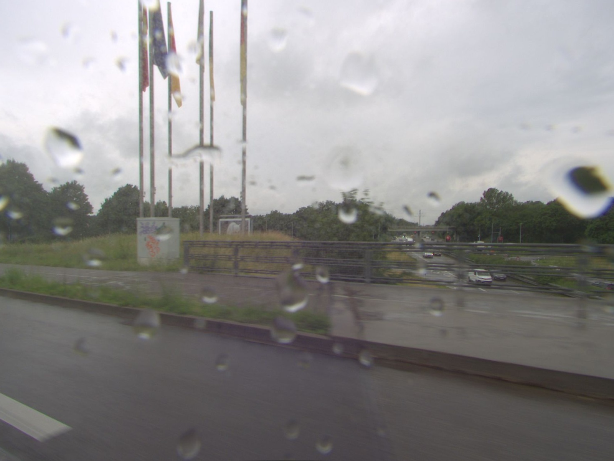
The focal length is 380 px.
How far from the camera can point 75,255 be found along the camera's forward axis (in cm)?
1905

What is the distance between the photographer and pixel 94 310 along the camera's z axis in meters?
7.60

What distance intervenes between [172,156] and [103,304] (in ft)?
84.9

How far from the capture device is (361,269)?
12.2 m

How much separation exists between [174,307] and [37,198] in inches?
2554

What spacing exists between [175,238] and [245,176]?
12.7 m

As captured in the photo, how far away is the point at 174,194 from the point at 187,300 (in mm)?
26310

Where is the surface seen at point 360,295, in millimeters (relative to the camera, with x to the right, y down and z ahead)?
(1141, 1349, 8174)

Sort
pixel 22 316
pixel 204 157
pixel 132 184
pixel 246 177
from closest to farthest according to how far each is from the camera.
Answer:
1. pixel 22 316
2. pixel 204 157
3. pixel 246 177
4. pixel 132 184

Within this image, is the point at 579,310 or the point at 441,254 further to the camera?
the point at 441,254

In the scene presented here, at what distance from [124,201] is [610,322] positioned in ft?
262

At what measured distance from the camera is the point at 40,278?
10272mm

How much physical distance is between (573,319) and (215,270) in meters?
10.1

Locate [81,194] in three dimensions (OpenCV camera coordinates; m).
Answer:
(-42.82, -6.62, 69.02)

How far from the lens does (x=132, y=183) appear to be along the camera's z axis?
77822 mm

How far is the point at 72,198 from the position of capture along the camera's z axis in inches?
2588

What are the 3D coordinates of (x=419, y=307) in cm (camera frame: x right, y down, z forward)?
(201, 134, 691)

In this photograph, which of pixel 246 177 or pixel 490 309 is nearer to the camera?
pixel 490 309

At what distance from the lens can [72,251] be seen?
21684 millimetres

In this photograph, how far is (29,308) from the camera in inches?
306

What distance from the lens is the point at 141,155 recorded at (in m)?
28.0

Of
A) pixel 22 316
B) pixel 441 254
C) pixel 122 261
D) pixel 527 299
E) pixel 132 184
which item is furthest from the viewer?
pixel 132 184

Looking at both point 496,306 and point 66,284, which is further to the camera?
point 66,284
